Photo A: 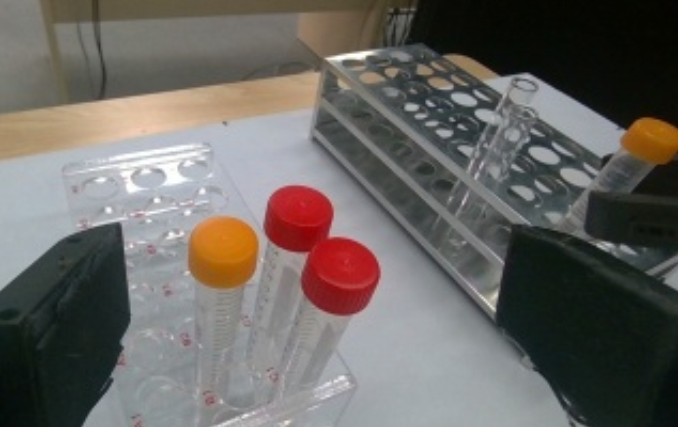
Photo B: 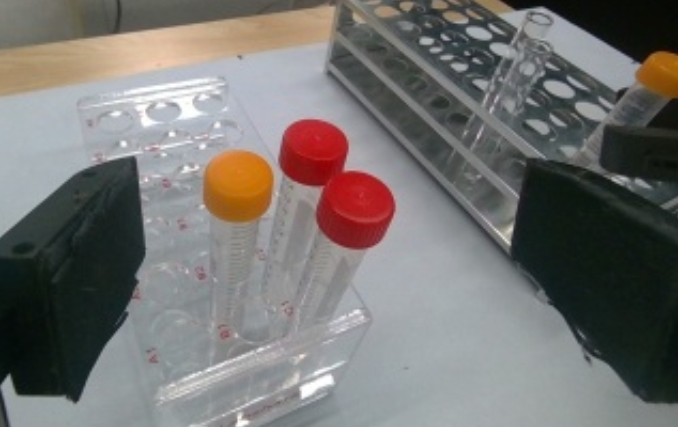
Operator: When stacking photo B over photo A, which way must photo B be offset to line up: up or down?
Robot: down
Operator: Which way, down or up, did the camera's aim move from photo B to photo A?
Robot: up
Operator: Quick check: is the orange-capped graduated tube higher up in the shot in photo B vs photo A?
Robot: yes
